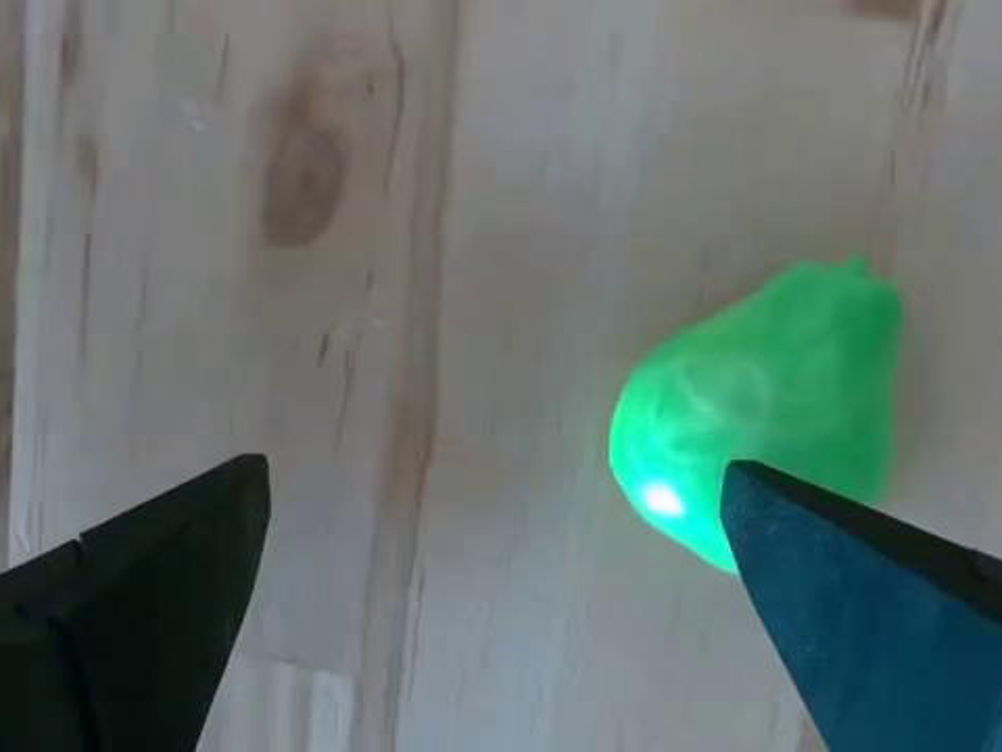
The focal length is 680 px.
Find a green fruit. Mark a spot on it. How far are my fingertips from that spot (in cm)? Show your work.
Where the fingertips would meet: at (497, 500), depth ≈ 11.0 cm
Green fruit: at (769, 410), depth ≈ 11.2 cm
Forward = object depth - fingertip depth = 11.2 - 11.0 = 0.2 cm
Right of the fingertips ≈ 4.6 cm
Down from the fingertips ≈ -1.4 cm
Distance = √(forward² + right² + down²) = √(0.2² + 4.6² + (-1.4)²) = 4.8 cm
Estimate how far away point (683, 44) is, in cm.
12.5
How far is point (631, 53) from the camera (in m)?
0.127
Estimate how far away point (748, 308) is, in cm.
12.2
